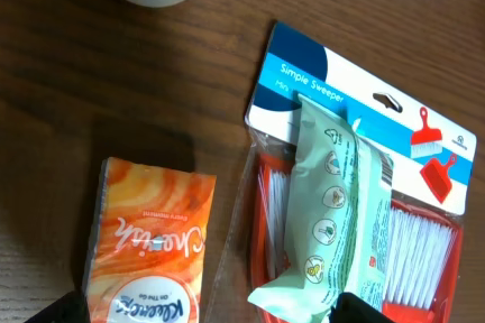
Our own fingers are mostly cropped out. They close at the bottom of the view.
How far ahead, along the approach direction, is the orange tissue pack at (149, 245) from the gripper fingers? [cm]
Close to 6.1 centimetres.

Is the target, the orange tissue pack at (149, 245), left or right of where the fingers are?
The answer is left.

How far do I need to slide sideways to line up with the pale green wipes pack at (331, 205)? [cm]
Around 6.2 centimetres to the right.

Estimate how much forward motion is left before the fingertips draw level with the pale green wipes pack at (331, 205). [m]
0.090 metres.

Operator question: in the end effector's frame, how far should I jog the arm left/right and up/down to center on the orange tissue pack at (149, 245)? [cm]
It's 2.6 centimetres to the left and 2.3 centimetres down.

